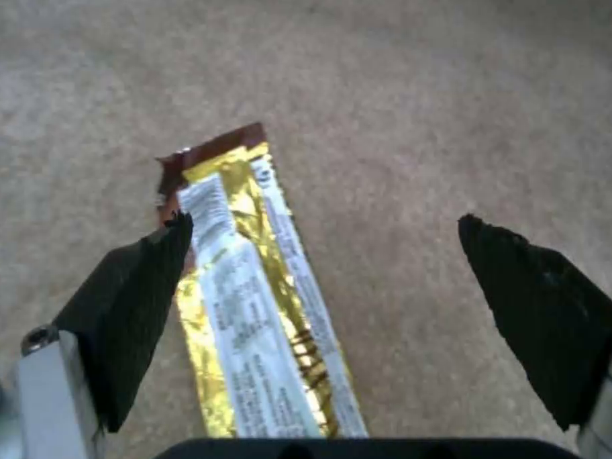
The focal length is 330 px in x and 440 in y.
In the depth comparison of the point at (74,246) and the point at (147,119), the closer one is the point at (74,246).
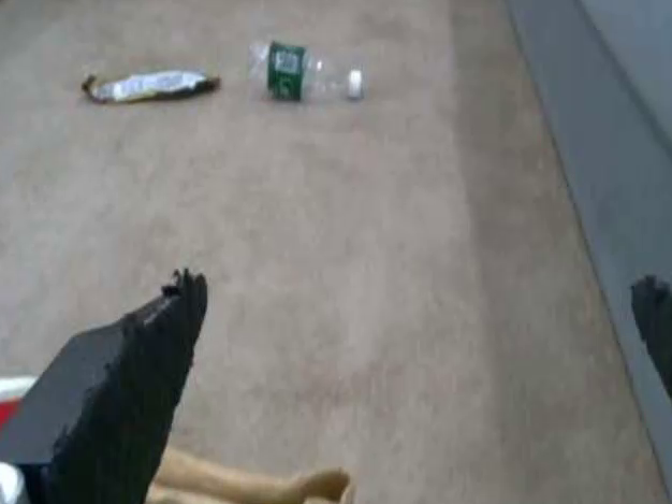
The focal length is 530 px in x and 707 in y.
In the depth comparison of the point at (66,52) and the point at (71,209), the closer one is the point at (71,209).
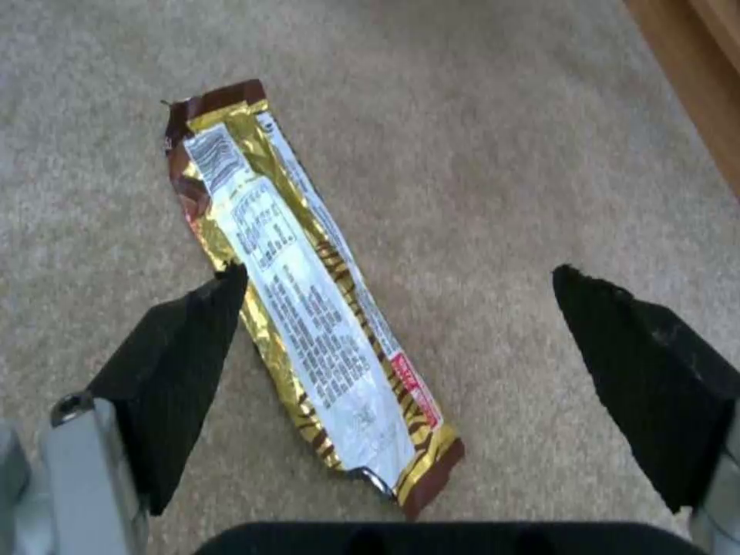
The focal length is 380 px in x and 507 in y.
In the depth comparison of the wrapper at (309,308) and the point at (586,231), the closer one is the wrapper at (309,308).
